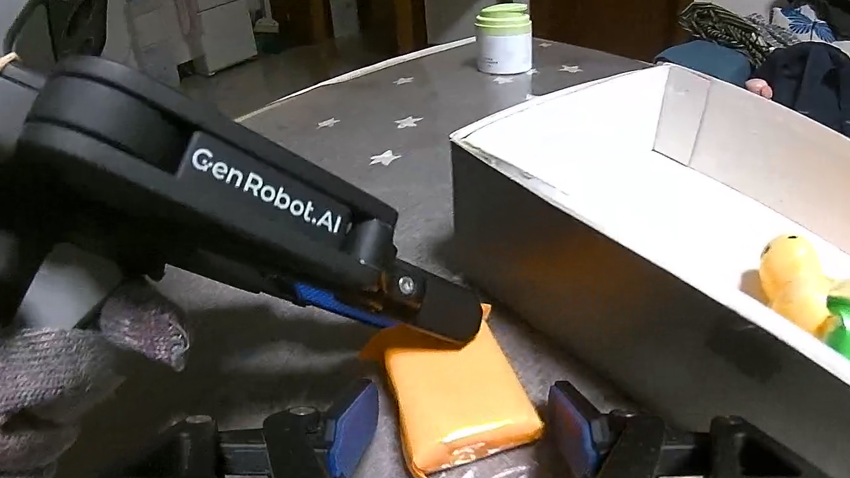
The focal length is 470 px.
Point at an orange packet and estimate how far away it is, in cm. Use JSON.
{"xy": [462, 400], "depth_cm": 13.9}
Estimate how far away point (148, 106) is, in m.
0.070
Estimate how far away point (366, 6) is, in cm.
348.3
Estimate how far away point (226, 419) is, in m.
0.172
